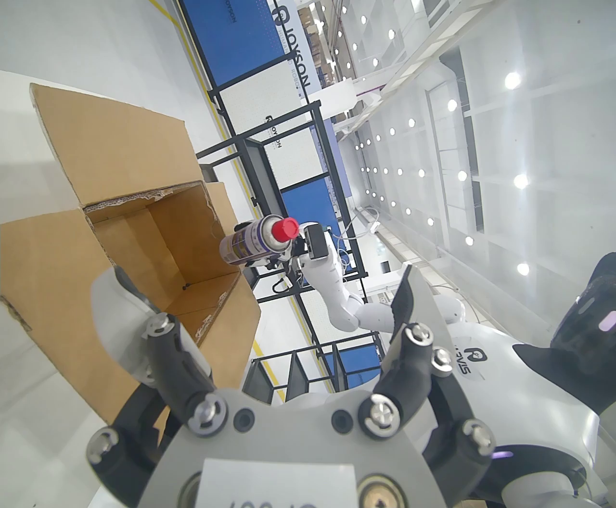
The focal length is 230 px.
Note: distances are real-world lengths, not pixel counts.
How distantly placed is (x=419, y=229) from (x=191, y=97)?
5.733 meters

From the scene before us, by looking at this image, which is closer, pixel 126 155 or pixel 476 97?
pixel 126 155

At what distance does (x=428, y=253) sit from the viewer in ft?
19.033

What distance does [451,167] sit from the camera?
14.942 feet

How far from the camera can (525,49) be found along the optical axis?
107.23 inches

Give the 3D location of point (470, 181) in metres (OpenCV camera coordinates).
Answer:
(3.442, -1.504, 4.331)

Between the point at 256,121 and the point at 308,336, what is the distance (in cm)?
314.5

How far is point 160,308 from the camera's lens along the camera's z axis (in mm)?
488

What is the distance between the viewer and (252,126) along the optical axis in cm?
286.0

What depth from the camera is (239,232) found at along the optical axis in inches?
16.36

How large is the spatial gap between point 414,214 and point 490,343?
637.9 cm

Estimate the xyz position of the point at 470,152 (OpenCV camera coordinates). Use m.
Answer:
(3.317, -1.996, 4.156)

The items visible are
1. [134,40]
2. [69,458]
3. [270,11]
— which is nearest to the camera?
[69,458]

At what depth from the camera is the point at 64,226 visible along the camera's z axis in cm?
19.9

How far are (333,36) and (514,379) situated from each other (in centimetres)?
663.0

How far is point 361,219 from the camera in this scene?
6309mm

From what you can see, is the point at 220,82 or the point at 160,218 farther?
the point at 220,82
